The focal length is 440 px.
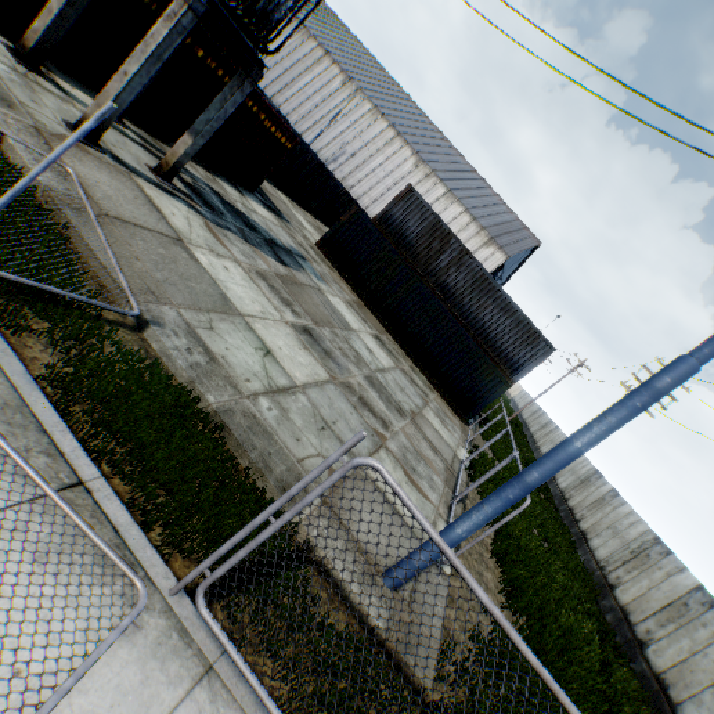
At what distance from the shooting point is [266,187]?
966 inches

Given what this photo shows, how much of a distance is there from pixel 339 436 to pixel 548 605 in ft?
25.3

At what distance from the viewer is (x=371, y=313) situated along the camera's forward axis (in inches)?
909

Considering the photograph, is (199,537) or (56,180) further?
(56,180)

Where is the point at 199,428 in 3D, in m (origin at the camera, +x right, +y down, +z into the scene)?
(-2.05, 0.95, 5.96)

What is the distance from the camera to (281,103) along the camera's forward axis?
52.6m

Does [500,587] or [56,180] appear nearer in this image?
[56,180]

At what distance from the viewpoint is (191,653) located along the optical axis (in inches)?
140

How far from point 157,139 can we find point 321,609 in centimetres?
1382

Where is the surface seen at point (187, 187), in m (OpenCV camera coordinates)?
(-4.61, -4.64, 12.71)

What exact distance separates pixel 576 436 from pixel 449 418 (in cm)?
1425

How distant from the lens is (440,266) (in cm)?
2455

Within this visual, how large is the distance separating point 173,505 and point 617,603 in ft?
62.3

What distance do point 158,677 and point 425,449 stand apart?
34.4ft

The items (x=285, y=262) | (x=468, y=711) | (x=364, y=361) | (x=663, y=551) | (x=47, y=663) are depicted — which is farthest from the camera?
(x=663, y=551)

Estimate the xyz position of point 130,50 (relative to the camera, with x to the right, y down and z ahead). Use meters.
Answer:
(-5.78, -7.89, 12.16)

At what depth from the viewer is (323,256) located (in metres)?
23.4

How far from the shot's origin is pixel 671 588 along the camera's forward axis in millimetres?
15177

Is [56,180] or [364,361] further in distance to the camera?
[364,361]

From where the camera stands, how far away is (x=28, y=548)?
10.6ft

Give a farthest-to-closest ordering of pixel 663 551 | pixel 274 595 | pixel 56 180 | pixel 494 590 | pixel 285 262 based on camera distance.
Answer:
pixel 663 551 > pixel 285 262 > pixel 494 590 > pixel 56 180 > pixel 274 595

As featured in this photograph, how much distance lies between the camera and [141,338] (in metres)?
6.40

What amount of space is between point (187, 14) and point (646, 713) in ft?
64.8
